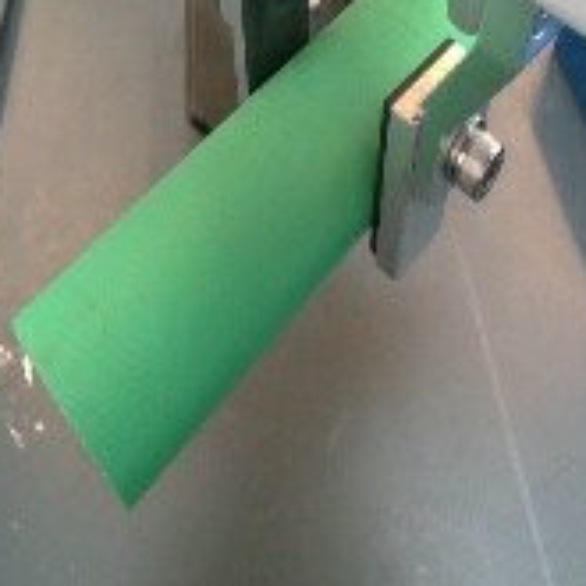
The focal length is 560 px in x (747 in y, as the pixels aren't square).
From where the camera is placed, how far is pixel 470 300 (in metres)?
0.26

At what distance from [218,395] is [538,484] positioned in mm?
162

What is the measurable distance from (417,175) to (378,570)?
136 mm

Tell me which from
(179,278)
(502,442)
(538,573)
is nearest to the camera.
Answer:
(179,278)

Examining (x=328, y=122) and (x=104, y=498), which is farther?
(x=104, y=498)

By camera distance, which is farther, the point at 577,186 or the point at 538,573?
the point at 577,186

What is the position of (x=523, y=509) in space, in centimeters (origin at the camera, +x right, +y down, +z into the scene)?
(9.3, 6.6, 22.1)

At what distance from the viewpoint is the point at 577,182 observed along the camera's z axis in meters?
0.29

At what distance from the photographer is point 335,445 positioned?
235mm

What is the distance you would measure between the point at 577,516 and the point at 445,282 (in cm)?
9.5

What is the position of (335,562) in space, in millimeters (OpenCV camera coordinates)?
(17, 78, 215)

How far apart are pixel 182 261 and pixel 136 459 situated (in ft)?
0.10

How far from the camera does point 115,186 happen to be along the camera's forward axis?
298 mm

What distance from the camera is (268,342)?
13.0cm

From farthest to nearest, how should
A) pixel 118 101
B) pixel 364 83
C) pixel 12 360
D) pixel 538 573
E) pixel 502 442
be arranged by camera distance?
pixel 118 101
pixel 12 360
pixel 502 442
pixel 538 573
pixel 364 83

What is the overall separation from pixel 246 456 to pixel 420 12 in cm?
15.0

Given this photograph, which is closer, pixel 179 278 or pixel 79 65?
pixel 179 278

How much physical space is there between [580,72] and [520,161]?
0.06 meters

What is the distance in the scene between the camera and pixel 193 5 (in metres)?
0.30

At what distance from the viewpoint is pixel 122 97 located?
12.90 inches

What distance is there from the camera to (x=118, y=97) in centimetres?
32.8

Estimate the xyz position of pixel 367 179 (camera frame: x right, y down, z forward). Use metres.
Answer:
(0.018, -0.021, 0.134)

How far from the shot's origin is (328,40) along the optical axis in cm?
14.3
